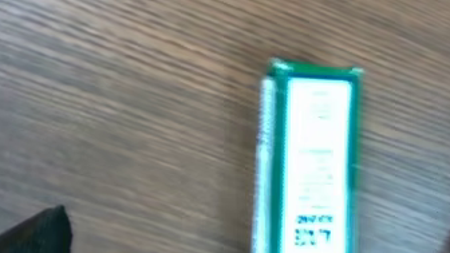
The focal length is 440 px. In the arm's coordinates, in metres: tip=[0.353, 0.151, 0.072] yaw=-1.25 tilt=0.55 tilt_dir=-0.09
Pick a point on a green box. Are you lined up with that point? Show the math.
Green box: pixel (303, 224)
Going straight down, the gripper lands at: (213, 170)
Error right in the image ≈ 0.024 m
Error up in the image ≈ -0.012 m
Image right, in the arm's axes = (cos(yaw), sin(yaw)) = (cos(-1.25), sin(-1.25)) = (0.315, -0.949)
Image up, in the arm's axes = (-sin(yaw), cos(yaw)) = (0.949, 0.315)
Move = error right × image right + error up × image up = 0.024 × (0.315, -0.949) + (-0.012) × (0.949, 0.315) = (-0.004, -0.027) m
Goal = tip + move = (0.353, 0.151) + (-0.004, -0.027) = (0.349, 0.124) m
Length of the move = √((-0.004)² + (-0.027)²) = 0.027 m
Lined up (within 0.02 m)? 0.027 ≥ 0.02, so no
